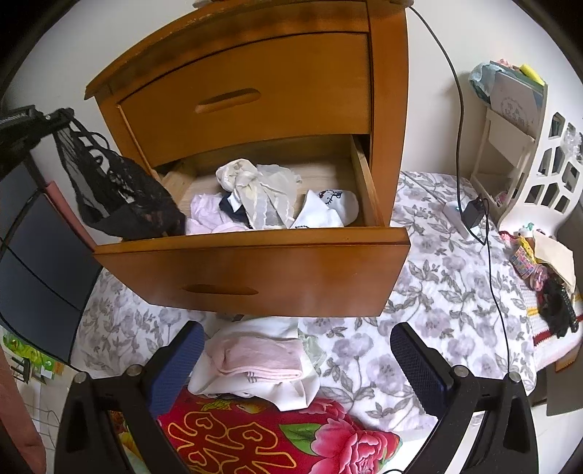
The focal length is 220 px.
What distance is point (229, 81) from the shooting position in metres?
0.218

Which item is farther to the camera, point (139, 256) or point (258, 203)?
point (258, 203)

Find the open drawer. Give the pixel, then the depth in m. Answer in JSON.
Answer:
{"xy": [255, 263], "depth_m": 0.194}

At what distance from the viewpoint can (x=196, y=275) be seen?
8.77 inches

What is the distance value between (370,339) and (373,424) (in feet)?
0.512

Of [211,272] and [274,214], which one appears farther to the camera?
[274,214]

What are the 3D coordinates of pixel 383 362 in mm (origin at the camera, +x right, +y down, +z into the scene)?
(152, 189, 331)

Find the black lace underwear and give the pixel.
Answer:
(120, 193)

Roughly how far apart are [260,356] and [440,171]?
0.799 metres

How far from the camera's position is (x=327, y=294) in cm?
22.6

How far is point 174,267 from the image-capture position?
0.702 ft

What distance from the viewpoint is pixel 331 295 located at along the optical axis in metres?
0.227

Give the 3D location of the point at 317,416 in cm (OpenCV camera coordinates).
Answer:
(2.5, 19.4, 21.4)

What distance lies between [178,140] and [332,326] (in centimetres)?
41.6

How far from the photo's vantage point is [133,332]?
419 mm

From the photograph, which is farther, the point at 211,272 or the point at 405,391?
the point at 405,391

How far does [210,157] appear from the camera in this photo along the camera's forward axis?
43.3 cm

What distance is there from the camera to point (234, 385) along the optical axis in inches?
9.14

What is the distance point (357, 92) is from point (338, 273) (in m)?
0.228
